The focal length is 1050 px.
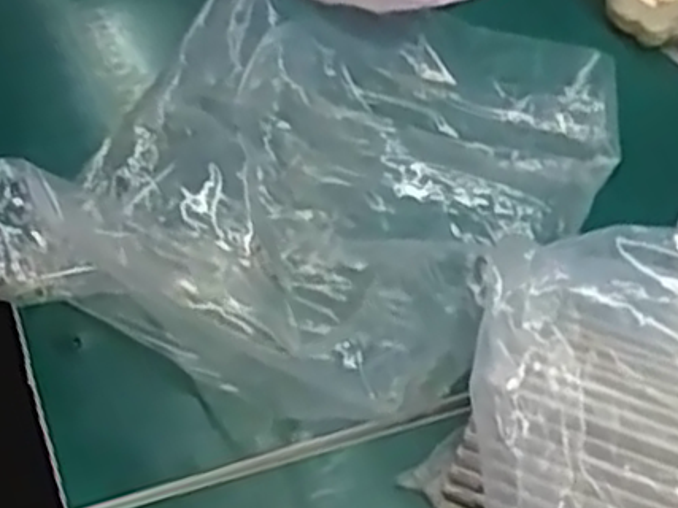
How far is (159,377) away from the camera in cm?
50.6

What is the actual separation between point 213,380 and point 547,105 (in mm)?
264

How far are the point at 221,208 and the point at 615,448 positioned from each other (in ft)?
0.879

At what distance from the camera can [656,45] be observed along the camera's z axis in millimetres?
717

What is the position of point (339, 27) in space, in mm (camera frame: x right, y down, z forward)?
(0, -149, 702)

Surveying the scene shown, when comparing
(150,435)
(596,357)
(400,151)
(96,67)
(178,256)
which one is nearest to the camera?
(596,357)

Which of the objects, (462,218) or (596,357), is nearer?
(596,357)

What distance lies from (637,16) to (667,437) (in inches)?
16.09

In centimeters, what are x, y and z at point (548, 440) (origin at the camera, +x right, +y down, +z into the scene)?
(8.0, 7.2, 40.0)

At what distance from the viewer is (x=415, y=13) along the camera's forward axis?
2.348ft

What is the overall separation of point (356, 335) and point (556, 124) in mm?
198

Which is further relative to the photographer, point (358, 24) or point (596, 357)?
point (358, 24)

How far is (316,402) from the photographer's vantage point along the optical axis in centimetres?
48.9

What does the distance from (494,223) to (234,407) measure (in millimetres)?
176

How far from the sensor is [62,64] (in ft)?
2.266

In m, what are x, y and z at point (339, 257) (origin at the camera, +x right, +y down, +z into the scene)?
(0.000, 0.002, 0.555)

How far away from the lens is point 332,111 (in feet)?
2.142

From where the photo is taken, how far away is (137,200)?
1.869 feet

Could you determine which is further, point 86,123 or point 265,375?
point 86,123

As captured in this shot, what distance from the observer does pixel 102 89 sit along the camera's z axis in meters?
0.671

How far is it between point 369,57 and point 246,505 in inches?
13.79

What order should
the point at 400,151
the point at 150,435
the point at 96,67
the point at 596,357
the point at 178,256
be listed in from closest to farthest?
the point at 596,357 < the point at 150,435 < the point at 178,256 < the point at 400,151 < the point at 96,67

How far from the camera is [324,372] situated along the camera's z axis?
0.501m
